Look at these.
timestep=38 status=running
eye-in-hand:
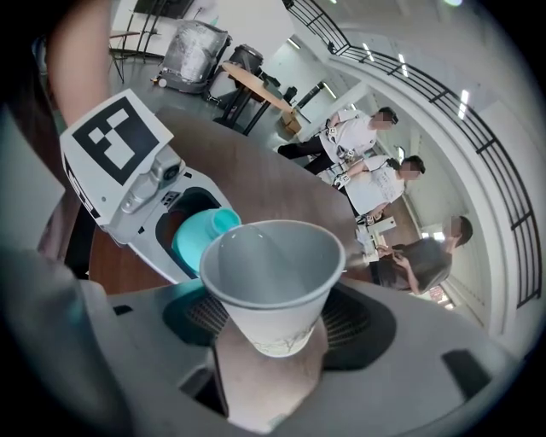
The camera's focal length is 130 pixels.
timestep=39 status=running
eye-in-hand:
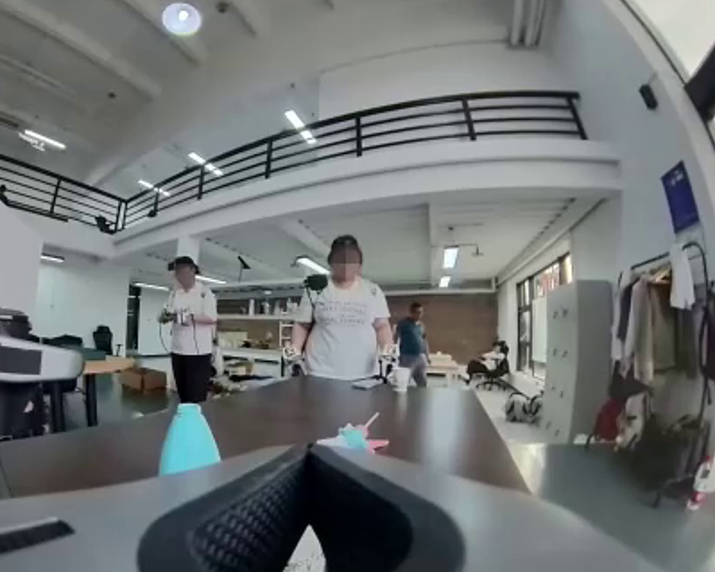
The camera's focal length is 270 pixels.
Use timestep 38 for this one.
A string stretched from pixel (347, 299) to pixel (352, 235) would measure 79.5 cm.
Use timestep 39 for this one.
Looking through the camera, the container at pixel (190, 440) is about 22.1 cm away.
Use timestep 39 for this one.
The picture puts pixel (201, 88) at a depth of 407.7 cm.
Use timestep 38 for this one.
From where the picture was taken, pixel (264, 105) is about 145.0 cm away.
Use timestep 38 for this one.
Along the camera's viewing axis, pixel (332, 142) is 132.7 cm out.
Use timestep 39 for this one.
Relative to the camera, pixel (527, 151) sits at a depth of 230.7 cm.
